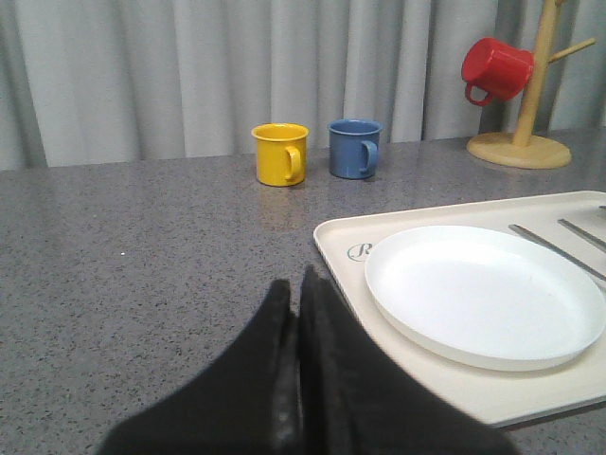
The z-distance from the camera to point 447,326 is 35.7 cm.
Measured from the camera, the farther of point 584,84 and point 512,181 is point 584,84.
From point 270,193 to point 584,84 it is 63.7 cm.
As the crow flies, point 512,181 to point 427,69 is 25.7 cm.
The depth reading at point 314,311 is 10.2 cm.
